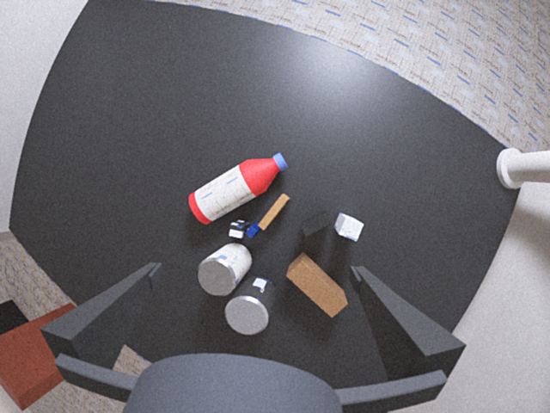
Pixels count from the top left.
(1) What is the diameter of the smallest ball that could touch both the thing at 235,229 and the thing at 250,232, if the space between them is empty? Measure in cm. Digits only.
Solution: 0.8
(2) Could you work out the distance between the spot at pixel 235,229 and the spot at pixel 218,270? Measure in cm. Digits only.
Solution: 8.8
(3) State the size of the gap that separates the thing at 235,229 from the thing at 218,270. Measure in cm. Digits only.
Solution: 2.4
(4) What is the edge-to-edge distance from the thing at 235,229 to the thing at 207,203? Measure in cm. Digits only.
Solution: 2.2
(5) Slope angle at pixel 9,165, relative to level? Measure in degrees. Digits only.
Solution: 90
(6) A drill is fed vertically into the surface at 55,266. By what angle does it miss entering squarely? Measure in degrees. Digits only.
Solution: 0
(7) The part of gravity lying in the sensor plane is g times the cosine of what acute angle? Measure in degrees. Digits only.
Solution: 82
